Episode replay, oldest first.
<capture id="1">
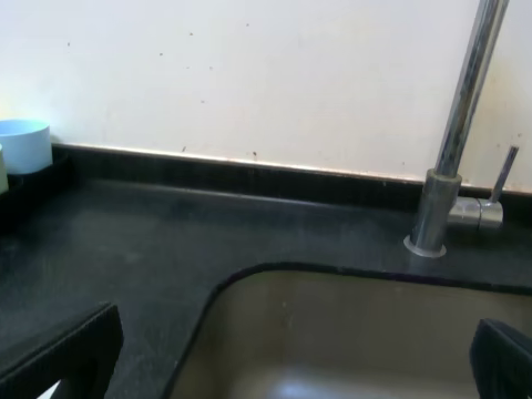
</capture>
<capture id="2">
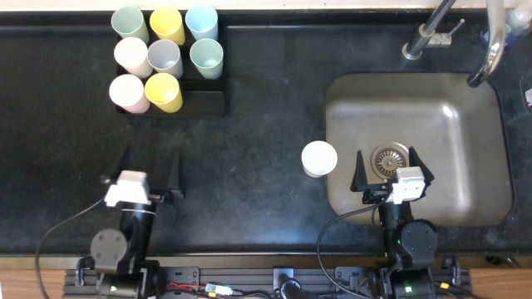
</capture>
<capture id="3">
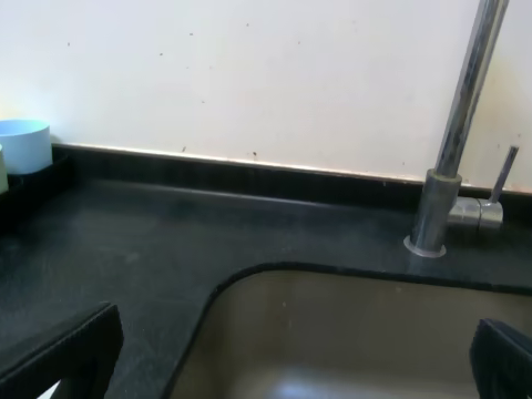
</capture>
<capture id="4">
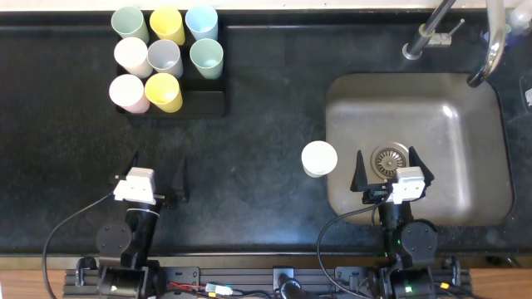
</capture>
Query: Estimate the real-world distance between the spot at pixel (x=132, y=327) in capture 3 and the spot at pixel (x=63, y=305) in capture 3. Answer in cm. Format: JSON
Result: {"answer_cm": 7.0}
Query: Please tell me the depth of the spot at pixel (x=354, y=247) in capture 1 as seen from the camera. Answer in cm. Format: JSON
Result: {"answer_cm": 40.1}
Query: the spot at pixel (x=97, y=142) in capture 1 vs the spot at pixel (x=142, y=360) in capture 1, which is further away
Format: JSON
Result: {"answer": "spot at pixel (x=97, y=142) in capture 1"}
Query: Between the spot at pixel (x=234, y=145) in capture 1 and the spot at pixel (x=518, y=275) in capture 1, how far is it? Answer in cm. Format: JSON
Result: {"answer_cm": 37.1}
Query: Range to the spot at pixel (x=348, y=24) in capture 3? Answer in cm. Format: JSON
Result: {"answer_cm": 40.3}
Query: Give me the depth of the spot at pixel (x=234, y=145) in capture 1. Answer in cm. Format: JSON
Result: {"answer_cm": 49.4}
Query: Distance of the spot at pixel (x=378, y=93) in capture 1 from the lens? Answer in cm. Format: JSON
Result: {"answer_cm": 43.0}
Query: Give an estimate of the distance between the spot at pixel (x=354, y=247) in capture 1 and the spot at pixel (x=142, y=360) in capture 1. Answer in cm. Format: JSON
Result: {"answer_cm": 23.8}
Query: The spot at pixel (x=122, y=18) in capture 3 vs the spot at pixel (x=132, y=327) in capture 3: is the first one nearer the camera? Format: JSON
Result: {"answer": false}
